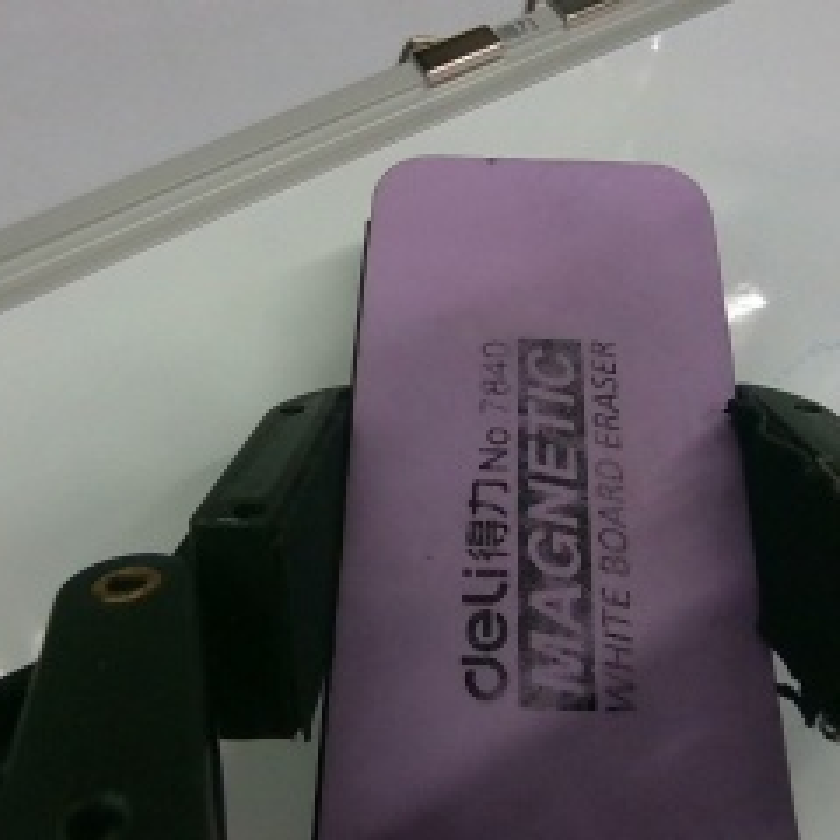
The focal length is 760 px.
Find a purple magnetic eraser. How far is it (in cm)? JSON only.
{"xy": [554, 705], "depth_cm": 7.6}
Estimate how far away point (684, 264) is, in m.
0.10
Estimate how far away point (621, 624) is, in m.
0.08
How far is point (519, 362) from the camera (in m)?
0.09
